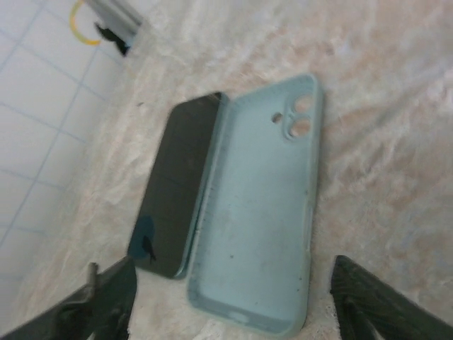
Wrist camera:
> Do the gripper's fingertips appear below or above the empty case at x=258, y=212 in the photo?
below
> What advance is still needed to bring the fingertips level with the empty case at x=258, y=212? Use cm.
6.8
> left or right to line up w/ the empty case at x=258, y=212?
right
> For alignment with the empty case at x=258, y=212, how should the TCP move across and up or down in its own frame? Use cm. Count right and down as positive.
1.5, 2.3
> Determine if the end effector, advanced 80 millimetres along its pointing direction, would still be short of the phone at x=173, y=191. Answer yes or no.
yes
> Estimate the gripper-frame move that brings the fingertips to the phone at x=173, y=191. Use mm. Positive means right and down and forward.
-45, 34, 111
